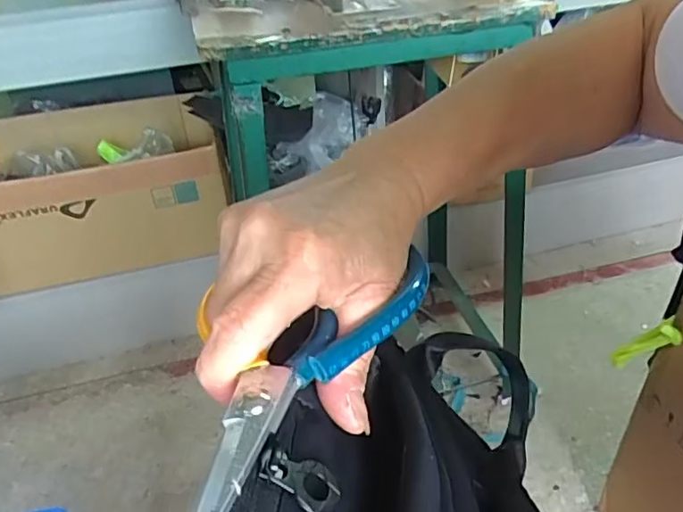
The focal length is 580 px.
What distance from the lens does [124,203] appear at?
1.170 metres

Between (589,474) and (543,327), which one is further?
(543,327)

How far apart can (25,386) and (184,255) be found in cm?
47.5

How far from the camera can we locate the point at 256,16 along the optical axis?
2.727 feet

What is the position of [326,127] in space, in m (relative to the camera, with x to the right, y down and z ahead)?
(-0.033, -0.282, 1.273)

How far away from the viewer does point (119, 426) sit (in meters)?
1.188

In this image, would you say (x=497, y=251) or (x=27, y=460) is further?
(x=497, y=251)

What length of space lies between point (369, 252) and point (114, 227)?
3.561 feet

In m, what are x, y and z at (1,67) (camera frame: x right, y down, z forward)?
(-0.555, -0.308, 0.957)

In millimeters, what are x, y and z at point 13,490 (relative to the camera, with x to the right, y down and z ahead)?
(-620, 444, 1110)

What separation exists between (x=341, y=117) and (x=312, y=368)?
108.8 cm

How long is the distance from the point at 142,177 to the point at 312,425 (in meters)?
1.022

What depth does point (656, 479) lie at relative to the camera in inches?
31.90

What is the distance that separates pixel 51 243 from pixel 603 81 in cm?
113.9

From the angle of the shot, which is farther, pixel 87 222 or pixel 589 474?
pixel 87 222

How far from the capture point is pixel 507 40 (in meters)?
0.781

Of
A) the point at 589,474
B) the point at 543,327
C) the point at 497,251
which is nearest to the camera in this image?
the point at 589,474

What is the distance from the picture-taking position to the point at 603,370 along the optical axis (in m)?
1.254

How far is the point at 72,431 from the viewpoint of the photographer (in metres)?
1.195

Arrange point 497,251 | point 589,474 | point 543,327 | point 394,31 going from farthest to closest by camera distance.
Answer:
point 497,251 → point 543,327 → point 589,474 → point 394,31

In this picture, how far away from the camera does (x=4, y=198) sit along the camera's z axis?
1104 millimetres

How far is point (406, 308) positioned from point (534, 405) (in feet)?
3.494

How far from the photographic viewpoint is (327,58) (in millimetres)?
733
